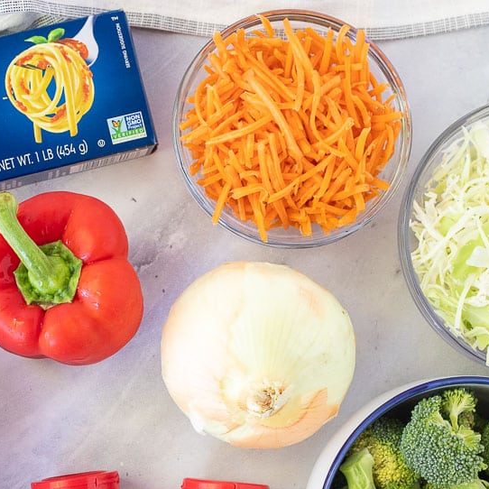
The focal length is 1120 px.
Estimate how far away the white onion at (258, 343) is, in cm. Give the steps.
Edges: (160, 354), (356, 354)
True size ≈ 9.7 cm
Size in the image = 356 − 160 = 196 px
Depth = focal length × true size ÷ size in the image = 1120 × 9.7 ÷ 196 = 55.4 cm
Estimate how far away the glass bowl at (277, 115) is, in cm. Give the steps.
Edges: (297, 10), (297, 248)
True size ≈ 12.6 cm
Size in the image = 248 − 10 = 238 px
Depth = focal length × true size ÷ size in the image = 1120 × 12.6 ÷ 238 = 59.3 cm
